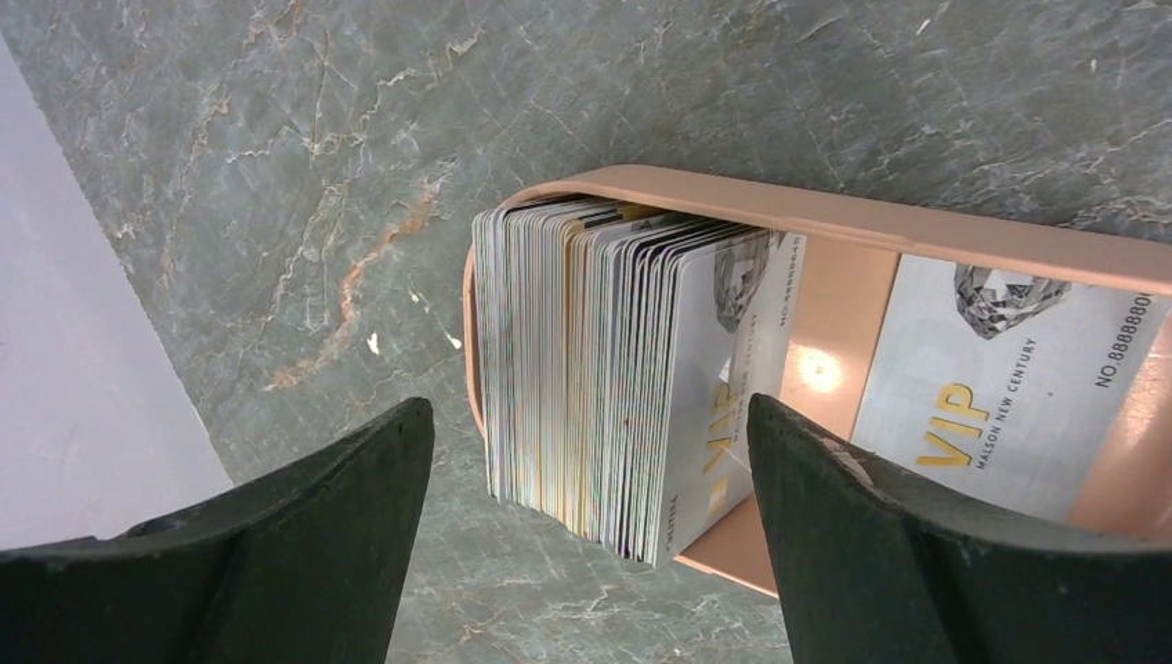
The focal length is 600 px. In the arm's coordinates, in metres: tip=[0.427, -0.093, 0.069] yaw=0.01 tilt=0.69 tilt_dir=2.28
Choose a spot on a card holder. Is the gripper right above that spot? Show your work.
Card holder: pixel (860, 231)
Where the gripper would land: (587, 408)
Gap right in the picture ≈ 0.055 m
Gap up in the picture ≈ 0.047 m
Picture right, in the arm's axes = (cos(yaw), sin(yaw)) = (cos(0.01), sin(0.01)) = (1.000, 0.010)
Picture up, in the arm's axes = (-sin(yaw), cos(yaw)) = (-0.010, 1.000)
Move = gap right × picture right + gap up × picture up = 0.055 × (1.000, 0.010) + 0.047 × (-0.010, 1.000) = (0.055, 0.048) m
Goal = tip + move = (0.427, -0.093) + (0.055, 0.048) = (0.482, -0.045) m
Length of the move = √(0.055² + 0.048²) = 0.073 m
Lined up (within 0.02 m)? 0.073 ≥ 0.02, so no
